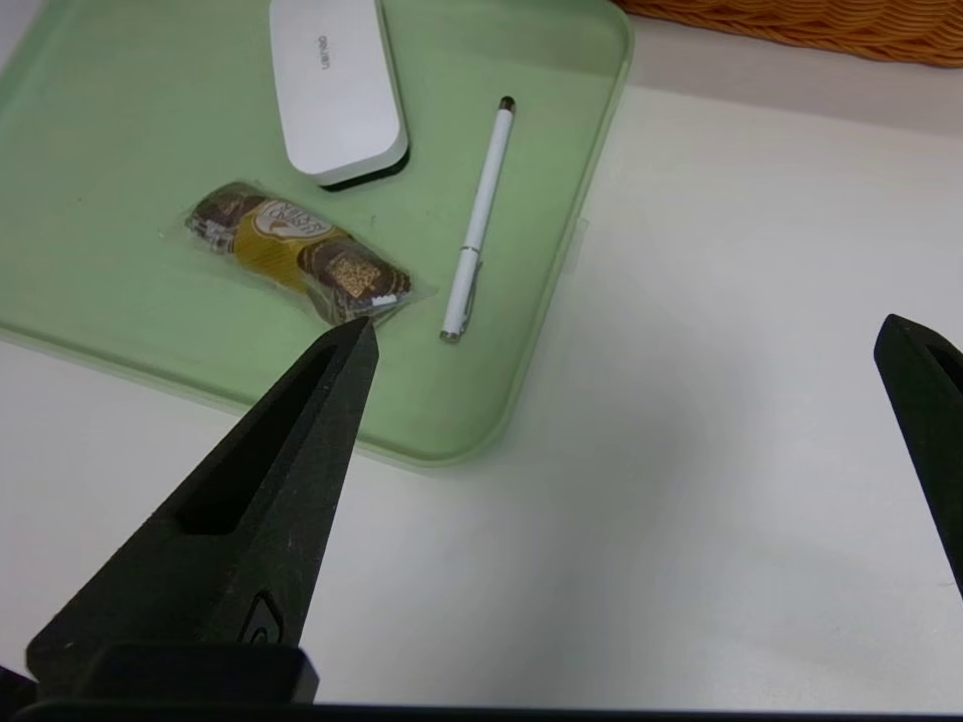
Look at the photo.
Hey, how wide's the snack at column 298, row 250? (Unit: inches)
1.5 in
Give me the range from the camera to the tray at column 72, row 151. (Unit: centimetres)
38.5 cm
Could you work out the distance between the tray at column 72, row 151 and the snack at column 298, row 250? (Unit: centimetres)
20.7 cm
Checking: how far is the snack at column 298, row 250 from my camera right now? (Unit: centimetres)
29.8 cm
